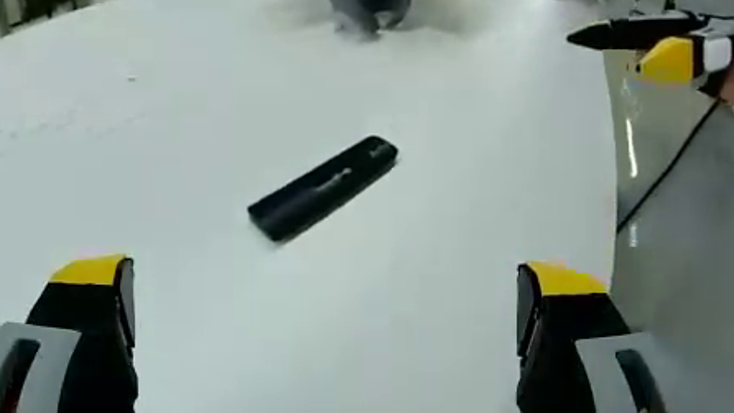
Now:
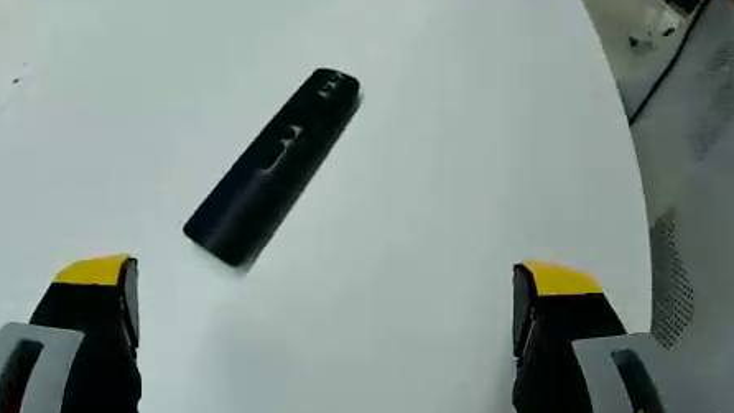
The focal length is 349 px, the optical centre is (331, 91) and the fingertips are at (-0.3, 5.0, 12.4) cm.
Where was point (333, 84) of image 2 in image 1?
[379, 147]
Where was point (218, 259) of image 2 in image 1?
[265, 234]
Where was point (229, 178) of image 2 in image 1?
[290, 187]
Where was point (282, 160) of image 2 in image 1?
[329, 185]
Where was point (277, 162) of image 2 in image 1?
[325, 185]
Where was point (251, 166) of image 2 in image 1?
[307, 183]
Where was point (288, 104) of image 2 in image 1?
[344, 152]
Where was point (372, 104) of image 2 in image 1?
[405, 167]
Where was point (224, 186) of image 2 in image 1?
[285, 191]
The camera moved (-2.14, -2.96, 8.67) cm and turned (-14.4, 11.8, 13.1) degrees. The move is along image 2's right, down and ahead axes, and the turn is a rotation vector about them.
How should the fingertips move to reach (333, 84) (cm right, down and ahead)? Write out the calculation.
Match in image 1: (379, 147)
Lens distortion: small
Corrected for the turn = (379, 147) rotated by (14.4, -11.8, -13.1) degrees = (308, 55)
Disparity in y = 55 − 84 = -29 px
Pixels from centre = 55 − 91 = -36 px
Depth = (focal length × move down − pixels from centre × move ahead) ÷ disparity = (349 × (-2.96) − (-36) × 8.67) ÷ (-29) = (-1033.04 − (-312.12)) ÷ (-29) = -720.92 ÷ (-29) = 24.9 cm
Right of the camera = (x − centre x) × depth ÷ focal length = (333 − 331) × 24.9 ÷ 349 = 0.1 cm
Down from the camera = (y − centre y) × depth ÷ focal length = (84 − 91) × 24.9 ÷ 349 = -0.5 cm
Offset = (right, down, depth) − fingertips = (0.1, -0.5, 24.9) − (-0.3, 5.0, 12.4) = (0.4, -5.5, 12.5) cm
Between the fingers? no
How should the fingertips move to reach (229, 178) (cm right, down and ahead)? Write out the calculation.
Match in image 1: (290, 187)
Lens distortion: small
Corrected for the turn = (290, 187) rotated by (14.4, -11.8, -13.1) degrees = (231, 114)
Disparity in y = 114 − 178 = -64 px
Pixels from centre = 114 − 91 = 23 px
Depth = (focal length × move down − pixels from centre × move ahead) ÷ disparity = (349 × (-2.96) − 23 × 8.67) ÷ (-64) = (-1033.04 − 199.41) ÷ (-64) = -1232.45 ÷ (-64) = 19.3 cm
Right of the camera ≈ -5.9 cm
Down from the camera ≈ 5.0 cm
Offset = (right, down, depth) − fingertips = (-5.9, 5.0, 19.3) − (-0.3, 5.0, 12.4) = (-5.6, 0.0, 6.9) cm
Between the fingers? no
